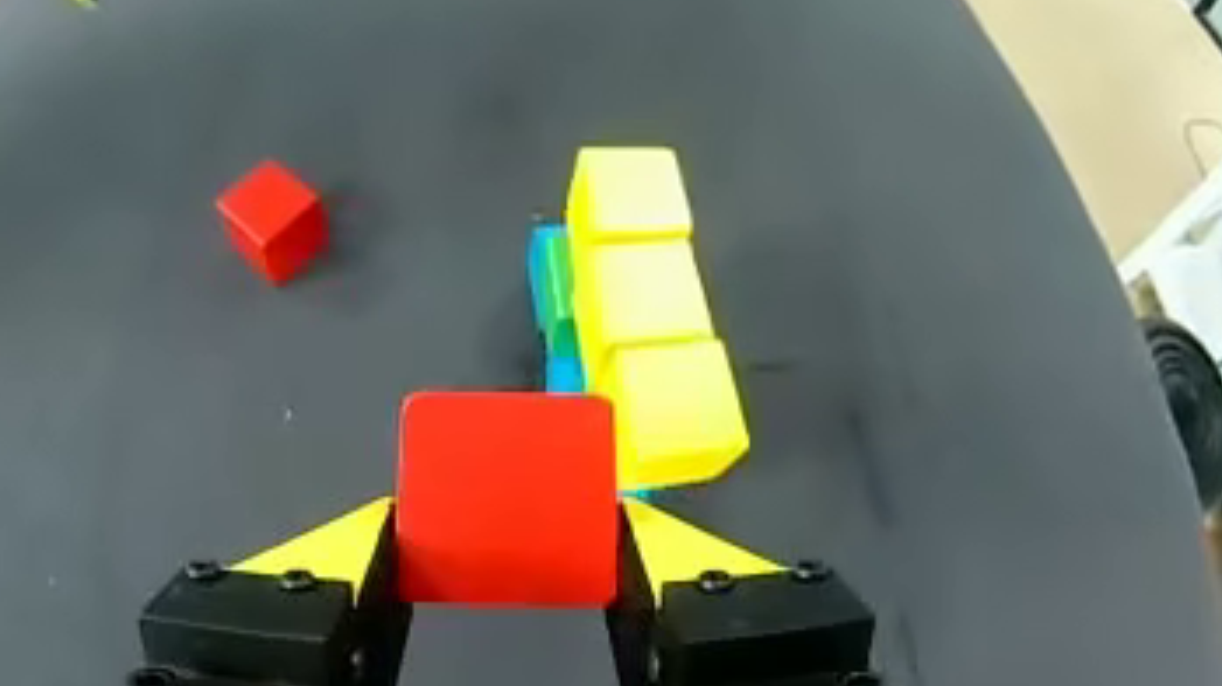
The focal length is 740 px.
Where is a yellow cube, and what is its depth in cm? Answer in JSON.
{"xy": [677, 421], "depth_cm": 17.4}
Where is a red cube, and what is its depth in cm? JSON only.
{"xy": [274, 215], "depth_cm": 26.9}
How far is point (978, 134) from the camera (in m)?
0.378
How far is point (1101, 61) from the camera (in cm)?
180.4
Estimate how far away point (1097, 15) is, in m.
1.964
